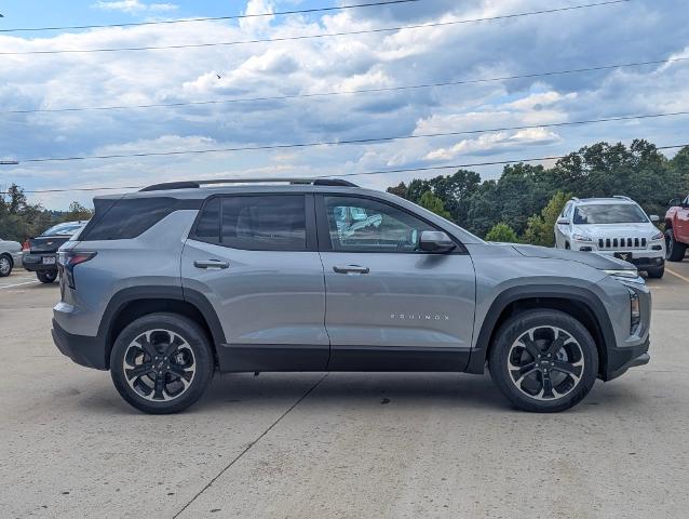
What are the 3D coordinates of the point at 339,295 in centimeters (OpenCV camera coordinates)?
(-4, 28, 562)

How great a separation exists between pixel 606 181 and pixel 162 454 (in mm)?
67285

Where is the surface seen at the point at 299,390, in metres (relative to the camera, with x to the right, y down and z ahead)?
(-0.40, 1.18, 6.62)

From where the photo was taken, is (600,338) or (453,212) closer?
(600,338)

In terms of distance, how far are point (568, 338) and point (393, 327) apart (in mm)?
1330

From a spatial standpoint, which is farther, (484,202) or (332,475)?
(484,202)

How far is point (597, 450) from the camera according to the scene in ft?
15.7

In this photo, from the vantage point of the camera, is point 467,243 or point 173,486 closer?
point 173,486

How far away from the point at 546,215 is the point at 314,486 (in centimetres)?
6778

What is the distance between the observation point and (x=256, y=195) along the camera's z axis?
596 centimetres

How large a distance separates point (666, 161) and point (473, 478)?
3194 inches

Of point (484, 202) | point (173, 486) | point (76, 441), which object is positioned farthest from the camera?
point (484, 202)

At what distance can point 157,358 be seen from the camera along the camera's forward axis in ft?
18.9

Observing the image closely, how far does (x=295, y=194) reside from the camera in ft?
19.4

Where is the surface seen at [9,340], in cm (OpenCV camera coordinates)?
(-454, 109, 997)

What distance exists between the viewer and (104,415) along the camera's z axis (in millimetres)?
5859

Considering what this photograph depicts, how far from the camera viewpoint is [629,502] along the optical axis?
3.92m

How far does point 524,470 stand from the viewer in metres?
4.41

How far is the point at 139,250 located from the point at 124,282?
11.5 inches

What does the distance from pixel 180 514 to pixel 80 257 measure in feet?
8.96

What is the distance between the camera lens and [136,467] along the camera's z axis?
457cm

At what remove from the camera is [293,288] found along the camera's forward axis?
222 inches

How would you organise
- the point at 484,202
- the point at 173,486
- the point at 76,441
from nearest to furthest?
the point at 173,486, the point at 76,441, the point at 484,202
